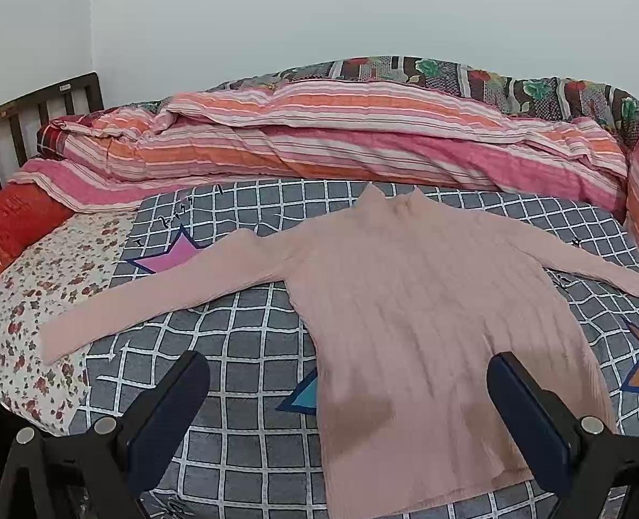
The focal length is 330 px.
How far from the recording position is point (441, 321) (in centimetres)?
34.0

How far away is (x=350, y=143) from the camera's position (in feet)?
2.026

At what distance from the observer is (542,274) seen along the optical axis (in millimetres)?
410

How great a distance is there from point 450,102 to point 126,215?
73.5 cm

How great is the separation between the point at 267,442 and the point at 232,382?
72 mm

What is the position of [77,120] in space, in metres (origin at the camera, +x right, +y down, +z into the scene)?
(-0.659, -0.366, 0.661)

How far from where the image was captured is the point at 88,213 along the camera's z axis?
660 mm

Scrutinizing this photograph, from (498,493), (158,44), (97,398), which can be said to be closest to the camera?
(498,493)

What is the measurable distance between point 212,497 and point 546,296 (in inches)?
17.75

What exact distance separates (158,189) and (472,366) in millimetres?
710

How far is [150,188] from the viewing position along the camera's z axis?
701 millimetres

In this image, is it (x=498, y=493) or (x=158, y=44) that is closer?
(x=498, y=493)

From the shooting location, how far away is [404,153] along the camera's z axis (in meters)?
0.607

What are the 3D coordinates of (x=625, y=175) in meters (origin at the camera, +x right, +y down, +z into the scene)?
(0.689, -0.196, 0.497)

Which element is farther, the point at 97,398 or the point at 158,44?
the point at 158,44

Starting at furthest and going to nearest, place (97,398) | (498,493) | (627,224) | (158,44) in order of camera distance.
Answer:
1. (158,44)
2. (627,224)
3. (97,398)
4. (498,493)

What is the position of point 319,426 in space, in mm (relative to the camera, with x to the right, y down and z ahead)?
(-2, 153, 279)

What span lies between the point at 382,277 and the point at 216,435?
0.276 meters

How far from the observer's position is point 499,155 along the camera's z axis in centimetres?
57.2

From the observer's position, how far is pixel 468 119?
59.1 centimetres

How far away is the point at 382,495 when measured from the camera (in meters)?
0.233

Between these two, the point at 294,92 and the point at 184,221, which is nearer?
the point at 184,221

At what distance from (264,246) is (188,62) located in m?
0.782
